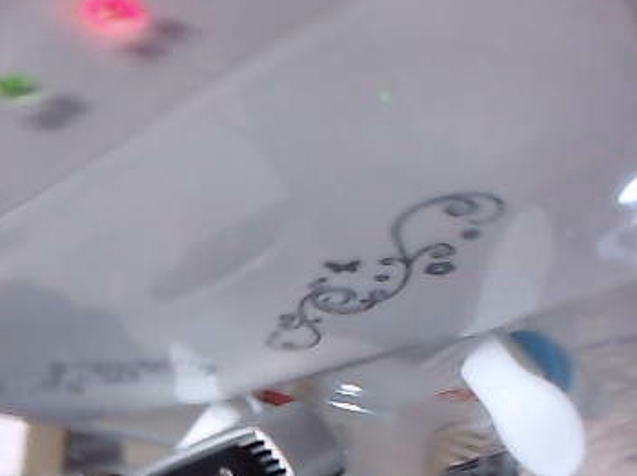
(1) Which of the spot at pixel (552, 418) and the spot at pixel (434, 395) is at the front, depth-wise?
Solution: Of the spot at pixel (552, 418) and the spot at pixel (434, 395), nearest the camera position is the spot at pixel (552, 418).
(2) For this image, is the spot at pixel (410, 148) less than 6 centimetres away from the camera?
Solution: No
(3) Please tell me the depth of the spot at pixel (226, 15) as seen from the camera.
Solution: The image puts the spot at pixel (226, 15) at a depth of 10.9 centimetres.
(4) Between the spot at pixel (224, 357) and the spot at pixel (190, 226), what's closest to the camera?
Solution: In the comparison between the spot at pixel (224, 357) and the spot at pixel (190, 226), the closer to the camera is the spot at pixel (190, 226).
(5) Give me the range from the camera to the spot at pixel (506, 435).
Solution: From the viewpoint of this photo, the spot at pixel (506, 435) is 20.0 centimetres away.
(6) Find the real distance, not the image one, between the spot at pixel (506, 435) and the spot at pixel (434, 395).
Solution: A straight line from the spot at pixel (506, 435) to the spot at pixel (434, 395) would be 21.1 centimetres long.
